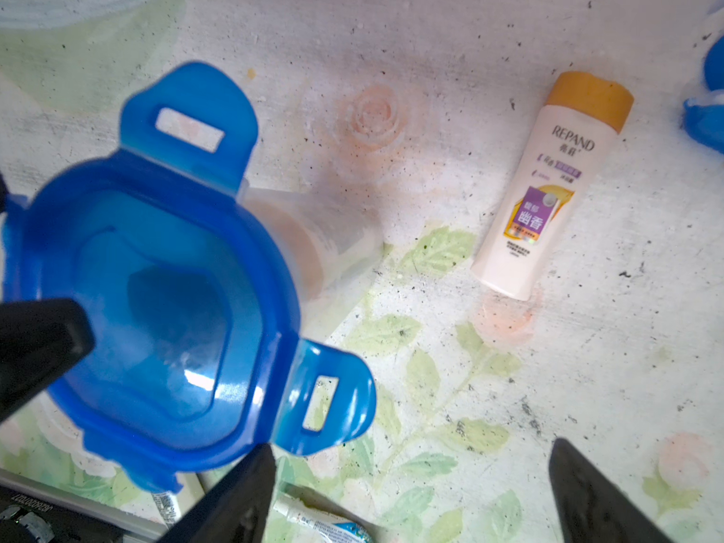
> What lateral offset do the fingertips have to make up to be aligned with the white orange-capped bottle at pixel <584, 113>? Round it. Write numbers in words.
right by nine centimetres
> Shift needed to aim at the blue lid at pixel <136, 238>, excluding any forward motion? Round it. Write numbers in words.
left by seven centimetres, then up by six centimetres
> How deep is the white orange-capped bottle relative to the fingertips, in the gripper's pointing direction? Round it. Write numbers in words.
twelve centimetres
> in my own camera frame should I move up or down so I'm pointing straight at the white orange-capped bottle
up
